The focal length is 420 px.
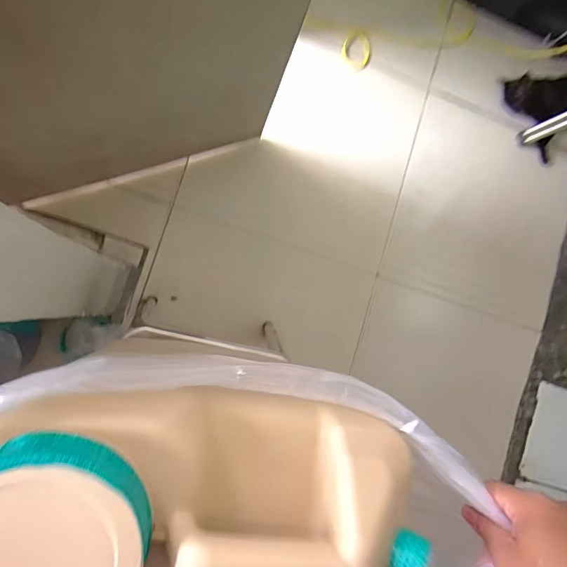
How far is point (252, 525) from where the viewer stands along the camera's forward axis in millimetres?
308

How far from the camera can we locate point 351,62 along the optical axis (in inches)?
47.90

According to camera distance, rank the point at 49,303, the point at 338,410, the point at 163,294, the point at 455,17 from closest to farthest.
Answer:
the point at 338,410, the point at 49,303, the point at 163,294, the point at 455,17

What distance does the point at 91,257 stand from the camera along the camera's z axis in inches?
28.24

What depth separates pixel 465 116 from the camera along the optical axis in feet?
4.282

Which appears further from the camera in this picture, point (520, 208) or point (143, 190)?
point (520, 208)

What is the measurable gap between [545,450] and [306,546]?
4.657ft

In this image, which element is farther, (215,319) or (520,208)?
(520,208)

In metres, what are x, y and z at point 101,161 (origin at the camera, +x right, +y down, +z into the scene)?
(-0.412, -0.277, 0.946)

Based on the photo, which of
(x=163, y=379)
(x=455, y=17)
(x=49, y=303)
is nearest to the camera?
(x=163, y=379)

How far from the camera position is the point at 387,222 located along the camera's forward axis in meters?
1.239

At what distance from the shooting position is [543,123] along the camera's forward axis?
4.157 feet

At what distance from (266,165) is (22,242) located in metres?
0.830

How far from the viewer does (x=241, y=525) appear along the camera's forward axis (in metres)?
0.306

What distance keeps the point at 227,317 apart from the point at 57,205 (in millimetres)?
518

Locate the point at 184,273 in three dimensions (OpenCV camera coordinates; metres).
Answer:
(-0.266, -0.027, 1.129)

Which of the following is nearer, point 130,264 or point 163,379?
point 163,379

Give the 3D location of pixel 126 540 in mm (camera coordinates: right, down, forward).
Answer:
(-89, 146, 237)

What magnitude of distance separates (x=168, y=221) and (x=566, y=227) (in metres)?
1.246

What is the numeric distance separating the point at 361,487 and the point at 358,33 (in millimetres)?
1254

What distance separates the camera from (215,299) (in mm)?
1170

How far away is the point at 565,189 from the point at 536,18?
514 millimetres

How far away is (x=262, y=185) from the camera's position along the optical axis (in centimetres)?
119.5
